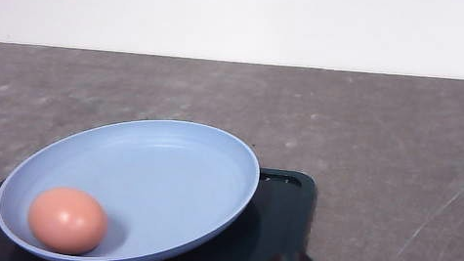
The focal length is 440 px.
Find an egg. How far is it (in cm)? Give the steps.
Location: (67, 220)
Opposite edges: (36, 196), (98, 242)
Apparent span = sqrt((98 - 36)**2 + (242 - 196)**2) = 77 px
Real span ~ 5.4 cm
Distance from the camera = focal length * real span / apparent span = 440 * 5.4 / 77 = 30.9 cm
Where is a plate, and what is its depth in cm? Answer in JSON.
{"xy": [172, 181], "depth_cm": 39.2}
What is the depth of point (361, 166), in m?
0.450
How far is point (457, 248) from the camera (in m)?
0.345
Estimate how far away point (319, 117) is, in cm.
55.5
